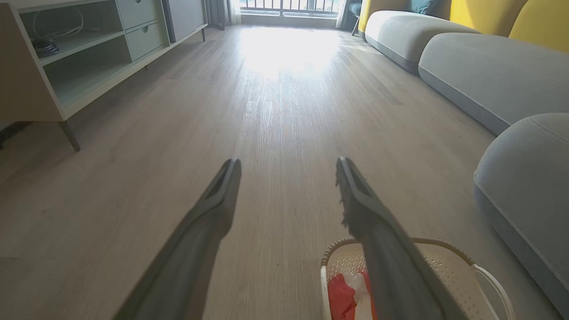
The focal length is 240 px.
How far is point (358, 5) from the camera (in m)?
3.04
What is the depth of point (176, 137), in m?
1.00
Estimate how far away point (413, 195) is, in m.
0.79
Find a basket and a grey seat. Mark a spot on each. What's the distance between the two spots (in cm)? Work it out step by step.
Basket: pixel (453, 266), depth: about 46.2 cm
Grey seat: pixel (543, 174), depth: about 49.5 cm
Gap across the image: about 28.5 cm
Depth gap = 49.5 - 46.2 = 3.3 cm
Total distance = sqrt(gap across the image^2 + depth gap^2) = sqrt(28.5^2 + 3.3^2) = 28.7 cm
